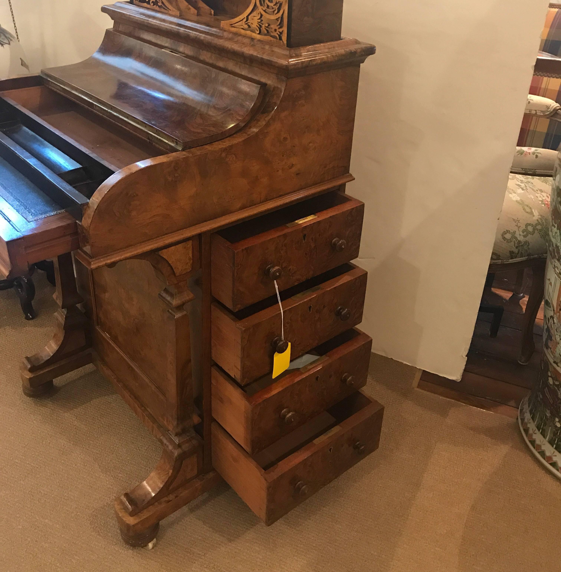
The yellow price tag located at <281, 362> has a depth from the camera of 1.79m.
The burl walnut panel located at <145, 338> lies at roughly 1.96m from the camera.
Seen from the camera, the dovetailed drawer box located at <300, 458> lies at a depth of 1.84m.
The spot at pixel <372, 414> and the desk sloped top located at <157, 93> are 0.80m apart.
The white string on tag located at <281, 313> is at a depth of 1.75m.
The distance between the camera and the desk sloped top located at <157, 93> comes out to 1.76m.
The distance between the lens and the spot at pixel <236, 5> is 1.81m.
